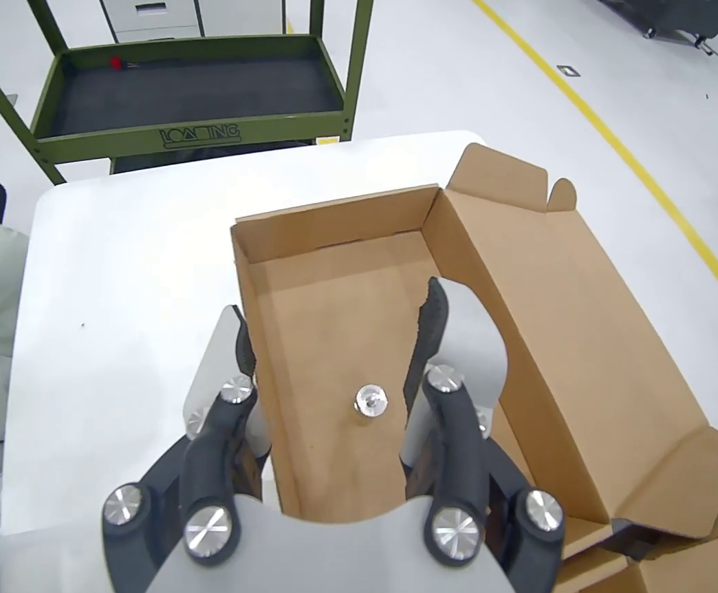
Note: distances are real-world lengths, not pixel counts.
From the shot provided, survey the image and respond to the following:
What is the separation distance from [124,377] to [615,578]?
1.420ft

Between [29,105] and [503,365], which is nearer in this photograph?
[503,365]

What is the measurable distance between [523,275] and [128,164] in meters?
0.859

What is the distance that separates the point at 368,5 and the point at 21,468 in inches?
31.32

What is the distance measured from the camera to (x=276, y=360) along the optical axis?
0.311 metres

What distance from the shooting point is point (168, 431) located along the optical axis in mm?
276

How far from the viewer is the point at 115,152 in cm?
64.3

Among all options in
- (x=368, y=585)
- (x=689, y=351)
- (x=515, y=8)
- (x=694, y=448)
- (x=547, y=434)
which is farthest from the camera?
(x=515, y=8)

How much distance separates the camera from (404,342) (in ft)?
1.084

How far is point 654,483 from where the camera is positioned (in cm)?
25.6

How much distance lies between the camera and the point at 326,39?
168.9 centimetres

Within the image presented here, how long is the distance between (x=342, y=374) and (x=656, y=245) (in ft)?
5.175

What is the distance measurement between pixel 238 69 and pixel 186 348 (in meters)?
0.838

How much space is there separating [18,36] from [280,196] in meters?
2.353

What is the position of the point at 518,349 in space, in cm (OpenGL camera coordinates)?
(13.3, -4.5, -27.9)

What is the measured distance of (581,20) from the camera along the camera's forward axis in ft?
7.720

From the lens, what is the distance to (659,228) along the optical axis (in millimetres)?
1346

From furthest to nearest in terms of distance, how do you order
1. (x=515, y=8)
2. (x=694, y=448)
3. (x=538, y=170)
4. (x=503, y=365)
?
(x=515, y=8), (x=538, y=170), (x=694, y=448), (x=503, y=365)

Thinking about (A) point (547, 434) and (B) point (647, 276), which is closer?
(A) point (547, 434)

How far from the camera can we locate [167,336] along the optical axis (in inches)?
12.37

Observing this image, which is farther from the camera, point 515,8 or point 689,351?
point 515,8

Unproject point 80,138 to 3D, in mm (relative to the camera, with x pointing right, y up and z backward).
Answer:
(-542, 308, -602)

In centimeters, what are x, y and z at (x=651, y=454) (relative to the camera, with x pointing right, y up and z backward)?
(26.3, -14.2, -28.3)
